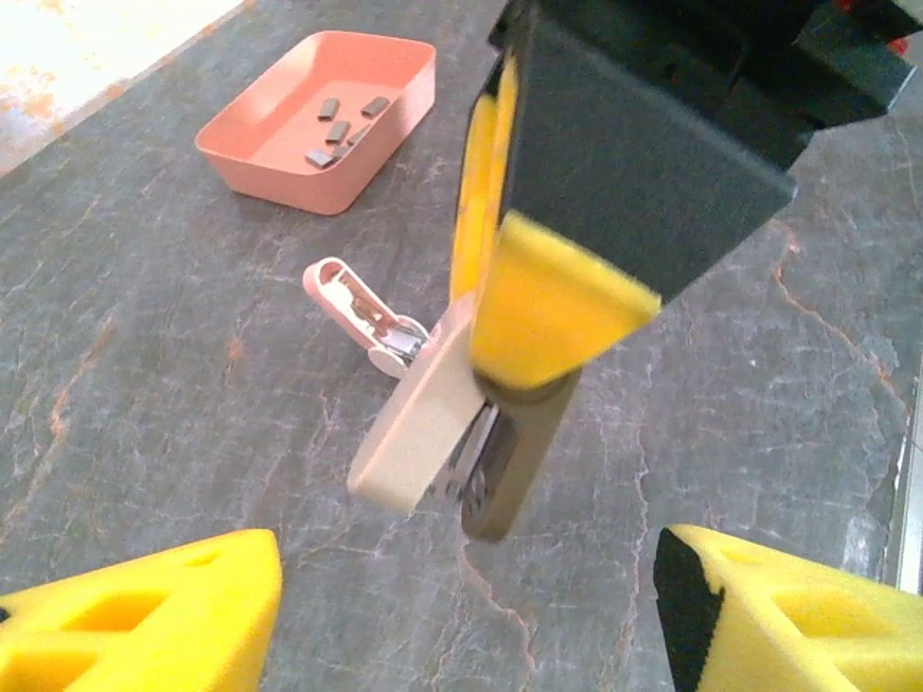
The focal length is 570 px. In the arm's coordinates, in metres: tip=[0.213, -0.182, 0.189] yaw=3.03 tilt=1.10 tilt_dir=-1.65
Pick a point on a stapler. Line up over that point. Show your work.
Stapler: at (421, 418)
Going straight down, the gripper lands at: (500, 687)
Offset right in the picture ≈ -0.010 m
Offset up in the picture ≈ 0.037 m
Picture right, in the arm's axes = (cos(yaw), sin(yaw)) = (cos(3.03), sin(3.03)) = (-0.994, 0.111)
Picture up, in the arm's axes = (-sin(yaw), cos(yaw)) = (-0.111, -0.994)
Move = offset right × picture right + offset up × picture up = -0.010 × (-0.994, 0.111) + 0.037 × (-0.111, -0.994) = (0.006, -0.038) m
Goal = tip + move = (0.213, -0.182) + (0.006, -0.038) = (0.219, -0.220) m
Length of the move = √(0.006² + (-0.038)²) = 0.038 m
Already lined up (within 0.02 m)? 0.038 ≥ 0.02, so no
